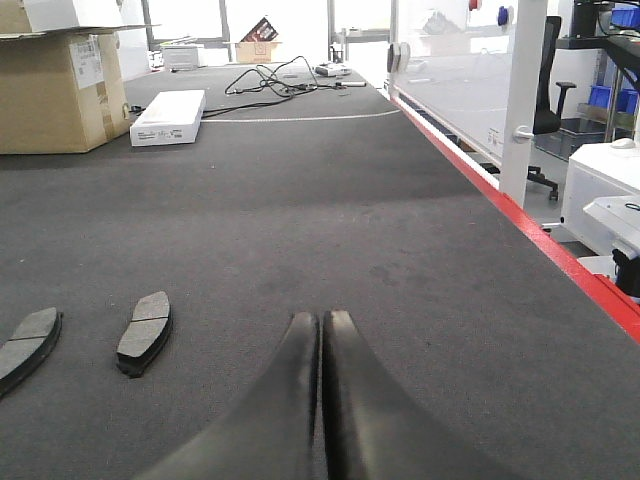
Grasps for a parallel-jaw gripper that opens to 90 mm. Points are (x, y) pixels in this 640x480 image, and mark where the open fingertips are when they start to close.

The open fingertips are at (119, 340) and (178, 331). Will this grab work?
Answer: Yes

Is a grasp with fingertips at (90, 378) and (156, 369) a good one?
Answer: No

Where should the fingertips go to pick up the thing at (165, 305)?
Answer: [[119, 334], [182, 328]]

